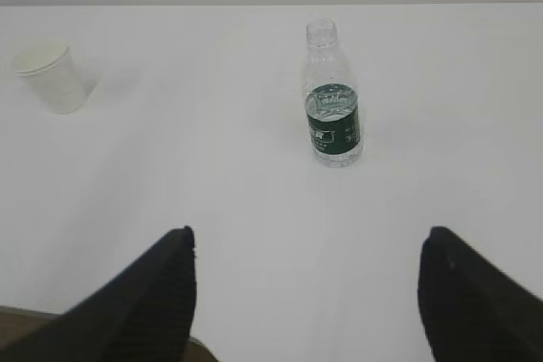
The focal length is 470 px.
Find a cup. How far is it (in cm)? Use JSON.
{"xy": [43, 65], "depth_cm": 60.0}
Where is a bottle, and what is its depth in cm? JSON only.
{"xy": [330, 87], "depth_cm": 47.7}
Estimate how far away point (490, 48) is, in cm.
67.2
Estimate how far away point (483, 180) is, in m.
0.517
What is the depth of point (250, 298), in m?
0.450
